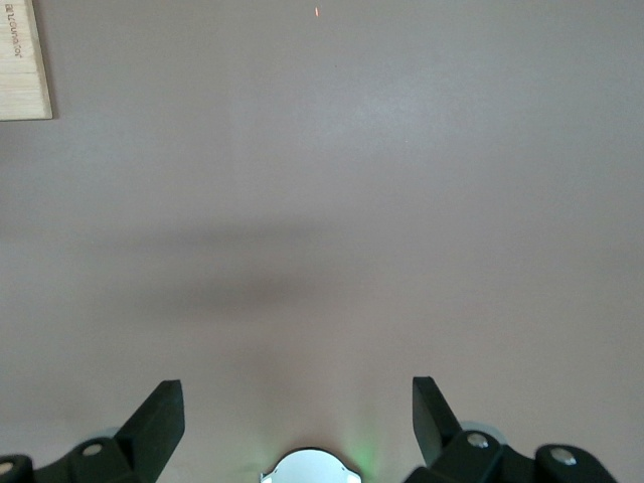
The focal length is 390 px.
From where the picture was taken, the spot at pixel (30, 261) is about 26 in away.
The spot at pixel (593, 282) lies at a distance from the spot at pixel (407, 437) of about 17 in.
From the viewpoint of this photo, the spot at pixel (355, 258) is 25 in away.
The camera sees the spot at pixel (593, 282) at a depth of 25 in.
